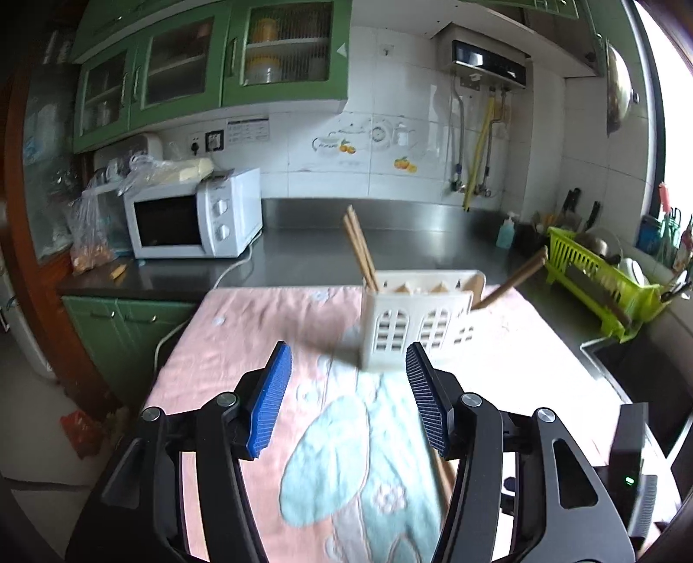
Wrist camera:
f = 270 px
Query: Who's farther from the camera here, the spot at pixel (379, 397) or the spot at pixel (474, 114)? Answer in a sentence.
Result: Between the spot at pixel (379, 397) and the spot at pixel (474, 114), the more distant from the lens is the spot at pixel (474, 114).
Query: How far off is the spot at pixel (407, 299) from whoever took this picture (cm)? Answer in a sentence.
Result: The camera is separated from the spot at pixel (407, 299) by 34 cm.
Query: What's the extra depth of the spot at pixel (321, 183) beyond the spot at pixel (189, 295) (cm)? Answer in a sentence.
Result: How much farther the spot at pixel (321, 183) is than the spot at pixel (189, 295) from the camera: 42 cm.
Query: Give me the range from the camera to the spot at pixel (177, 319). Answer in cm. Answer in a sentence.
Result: Measured from the camera, the spot at pixel (177, 319) is 64 cm away.
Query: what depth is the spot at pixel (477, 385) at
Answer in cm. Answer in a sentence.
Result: From the viewpoint of this photo, the spot at pixel (477, 385) is 37 cm away.
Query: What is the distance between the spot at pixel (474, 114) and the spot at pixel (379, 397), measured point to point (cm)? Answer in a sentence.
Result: The vector from the spot at pixel (474, 114) to the spot at pixel (379, 397) has a length of 116 cm.
